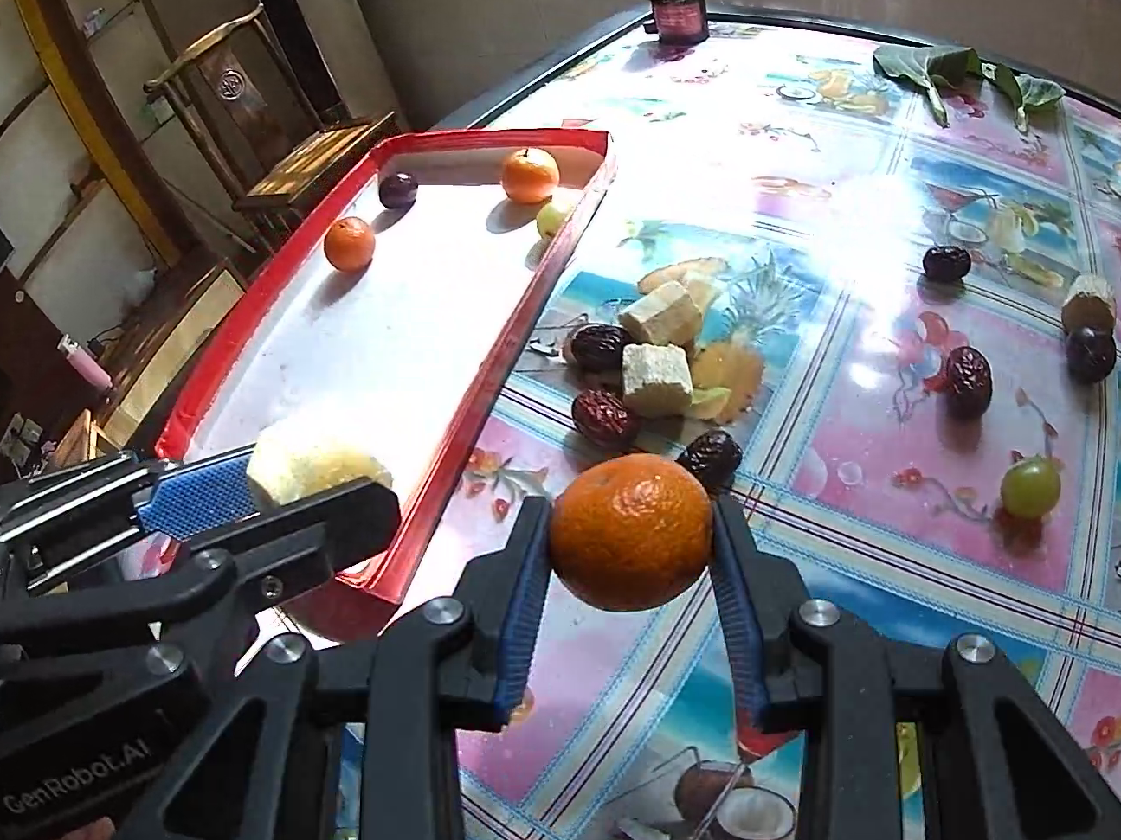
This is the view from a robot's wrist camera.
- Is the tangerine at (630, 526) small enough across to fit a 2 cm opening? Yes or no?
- No
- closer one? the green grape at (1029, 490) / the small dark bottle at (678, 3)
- The green grape
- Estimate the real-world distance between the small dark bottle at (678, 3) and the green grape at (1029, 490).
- 53.1 cm
